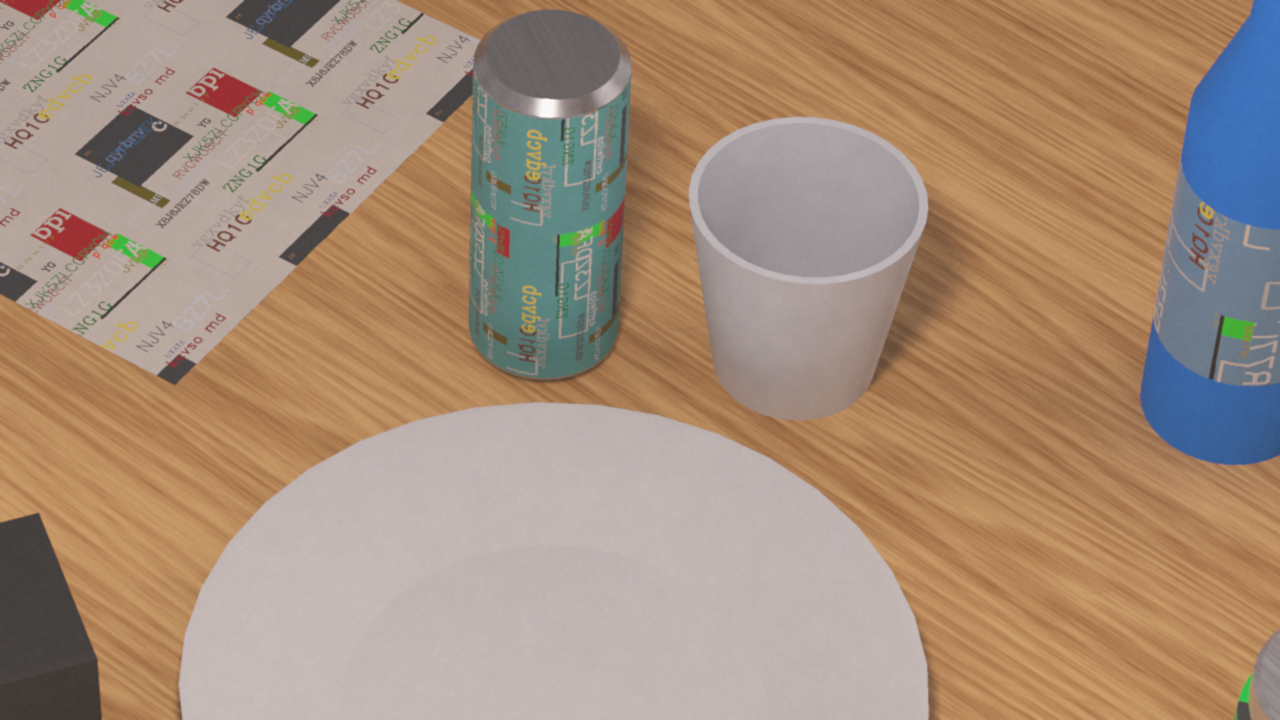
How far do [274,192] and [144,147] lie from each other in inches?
2.11

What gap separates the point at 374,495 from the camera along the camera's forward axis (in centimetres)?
151.7

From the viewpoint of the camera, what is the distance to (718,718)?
4.820 ft

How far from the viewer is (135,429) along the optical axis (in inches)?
61.17

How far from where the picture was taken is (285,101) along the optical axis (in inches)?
65.80

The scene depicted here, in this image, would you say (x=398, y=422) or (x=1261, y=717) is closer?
(x=1261, y=717)

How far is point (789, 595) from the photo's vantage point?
149.9 centimetres

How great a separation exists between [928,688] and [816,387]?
0.409ft

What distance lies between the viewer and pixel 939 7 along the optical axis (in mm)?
1723

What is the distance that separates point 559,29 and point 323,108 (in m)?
0.188

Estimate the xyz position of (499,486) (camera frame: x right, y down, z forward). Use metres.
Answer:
(-0.048, 0.043, 1.527)

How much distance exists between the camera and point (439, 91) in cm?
167.9

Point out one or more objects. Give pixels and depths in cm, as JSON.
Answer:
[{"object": "cup", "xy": [802, 228], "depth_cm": 158.4}]

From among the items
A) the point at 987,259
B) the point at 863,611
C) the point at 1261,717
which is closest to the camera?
the point at 1261,717

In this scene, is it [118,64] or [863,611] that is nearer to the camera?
[863,611]

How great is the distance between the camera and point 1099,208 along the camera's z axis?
1649mm

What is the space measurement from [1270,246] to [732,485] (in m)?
0.199

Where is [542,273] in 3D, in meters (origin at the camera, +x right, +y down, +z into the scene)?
(-0.033, -0.030, 1.534)
